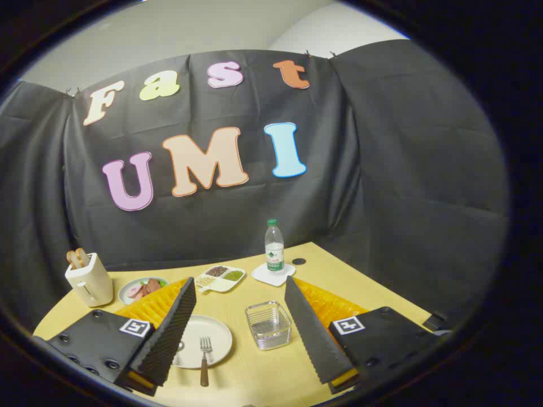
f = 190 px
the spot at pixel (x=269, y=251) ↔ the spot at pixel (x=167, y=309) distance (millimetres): 545
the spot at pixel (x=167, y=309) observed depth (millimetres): 77
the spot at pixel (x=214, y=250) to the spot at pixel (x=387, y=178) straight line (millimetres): 958
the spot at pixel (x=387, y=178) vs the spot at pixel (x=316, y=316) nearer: spot at pixel (x=316, y=316)
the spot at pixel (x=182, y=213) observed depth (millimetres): 794
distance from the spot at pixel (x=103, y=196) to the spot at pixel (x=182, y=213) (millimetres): 471
